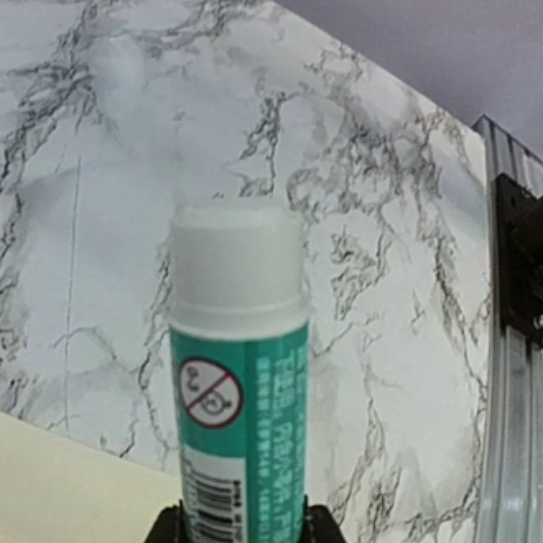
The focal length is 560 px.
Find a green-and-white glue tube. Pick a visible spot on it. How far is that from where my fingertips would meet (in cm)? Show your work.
Where the fingertips would meet: at (245, 531), depth ≈ 9.3 cm
Green-and-white glue tube: at (239, 293), depth ≈ 7.1 cm
Ahead = object depth − fingertip depth = 7.1 − 9.3 = -2.2 cm
Right of the fingertips ≈ -0.1 cm
Down from the fingertips ≈ -4.7 cm
Distance = √(ahead² + right² + down²) = √((-2.2)² + (-0.1)² + (-4.7)²) = 5.2 cm
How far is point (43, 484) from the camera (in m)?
0.195
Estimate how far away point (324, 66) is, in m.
0.492
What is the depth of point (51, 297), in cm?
24.7
